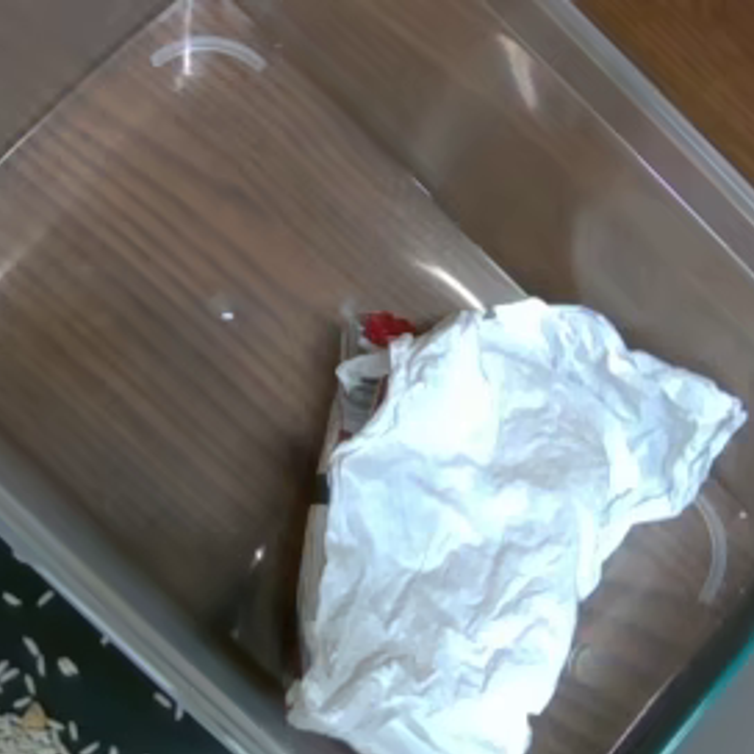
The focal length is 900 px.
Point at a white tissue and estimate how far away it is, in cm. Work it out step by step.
Position in the image: (544, 439)
Opposite edges: (328, 477), (579, 608)
Span in the image = √((579 − 328)² + (608 − 477)²) = 283 px
True span ≈ 8.0 cm
Distance = focal length × true span ÷ span in the image = 900 × 8.0 ÷ 283 = 25.4 cm
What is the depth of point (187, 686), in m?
0.206
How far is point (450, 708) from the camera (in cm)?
24.1
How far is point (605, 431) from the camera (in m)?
0.288
